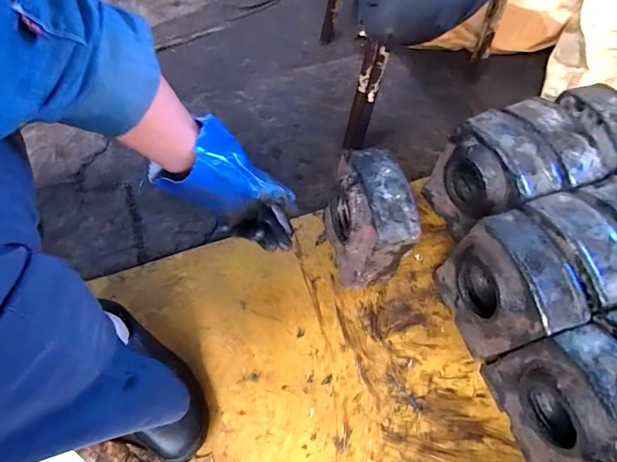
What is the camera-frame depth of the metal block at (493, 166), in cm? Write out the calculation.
Edge pixels: (428, 204), (549, 145)
Real size parallel to the image plane ≈ 20.9 cm
Apparent size = √((549 − 428)² + (204 − 145)²) = 135 px
Focal length ≈ 390 px
Depth = focal length × real size ÷ apparent size = 390 × 20.9 ÷ 135 = 60.4 cm
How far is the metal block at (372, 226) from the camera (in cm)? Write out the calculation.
Edge pixels: (367, 149), (367, 285)
Real size parallel to the image plane ≈ 20.6 cm
Apparent size = 285 − 149 = 136 px
Depth = focal length × real size ÷ apparent size = 390 × 20.6 ÷ 136 = 59.1 cm
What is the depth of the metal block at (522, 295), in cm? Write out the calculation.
Edge pixels: (482, 220), (542, 337)
Real size parallel to the image plane ≈ 18.1 cm
Apparent size = √((542 − 482)² + (337 − 220)²) = 131 px
Depth = focal length × real size ÷ apparent size = 390 × 18.1 ÷ 131 = 53.9 cm
